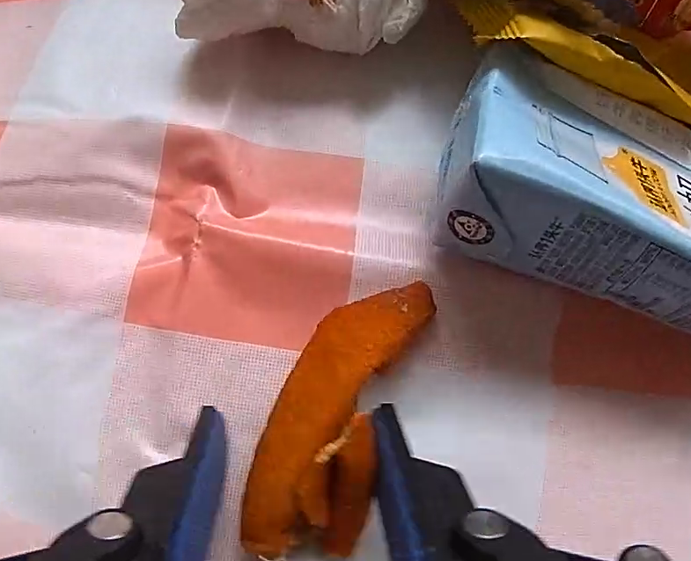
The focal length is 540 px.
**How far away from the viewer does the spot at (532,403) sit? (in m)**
In this image, the depth of the spot at (532,403) is roughly 0.129 m.

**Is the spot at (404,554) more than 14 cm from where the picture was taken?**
no

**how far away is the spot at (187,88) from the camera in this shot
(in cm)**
The spot at (187,88) appears at a camera distance of 14.5 cm.

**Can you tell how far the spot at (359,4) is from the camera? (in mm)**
The camera sees the spot at (359,4) at a depth of 130 mm.

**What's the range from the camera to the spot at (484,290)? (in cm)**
Measured from the camera, the spot at (484,290) is 13.6 cm away.

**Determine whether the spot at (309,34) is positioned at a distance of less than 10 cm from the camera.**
no

